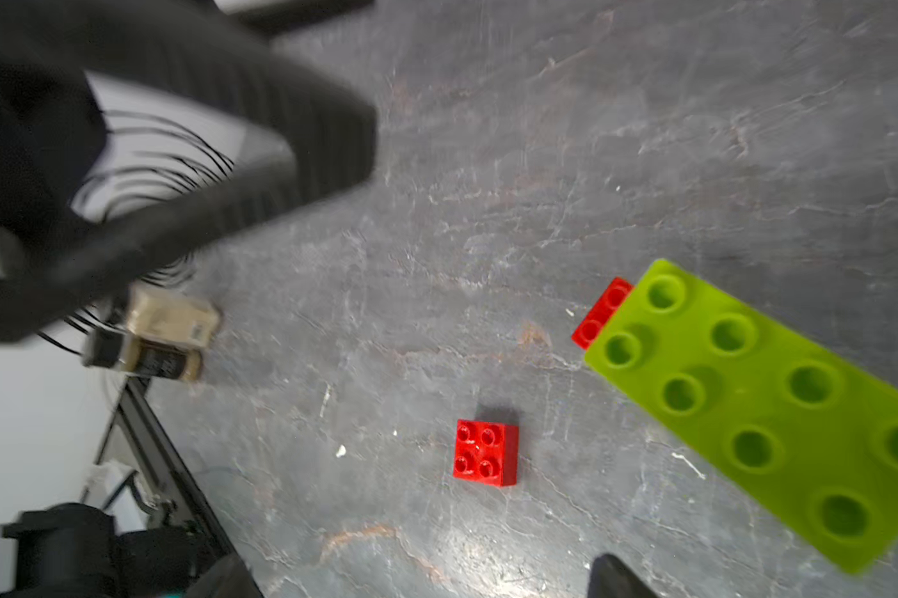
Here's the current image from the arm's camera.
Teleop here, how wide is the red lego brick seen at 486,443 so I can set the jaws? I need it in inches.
approx. 1.4 inches

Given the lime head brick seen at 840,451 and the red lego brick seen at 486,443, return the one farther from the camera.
the red lego brick

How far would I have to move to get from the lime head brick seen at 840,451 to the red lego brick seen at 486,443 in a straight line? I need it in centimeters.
approx. 16.9 centimeters

